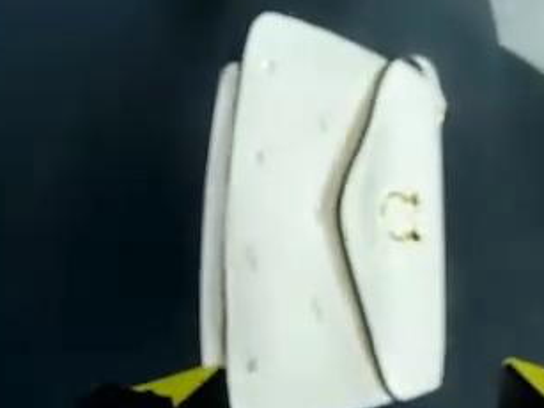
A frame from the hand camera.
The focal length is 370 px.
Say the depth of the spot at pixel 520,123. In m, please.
The camera is 0.333 m from the spot at pixel 520,123.
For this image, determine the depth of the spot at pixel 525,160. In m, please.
Depth: 0.323 m.
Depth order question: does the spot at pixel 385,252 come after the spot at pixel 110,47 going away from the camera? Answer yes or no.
No
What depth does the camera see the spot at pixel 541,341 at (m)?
Its depth is about 0.286 m.
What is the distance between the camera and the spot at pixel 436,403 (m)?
0.236 m from the camera.
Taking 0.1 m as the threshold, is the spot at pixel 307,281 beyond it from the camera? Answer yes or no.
Yes
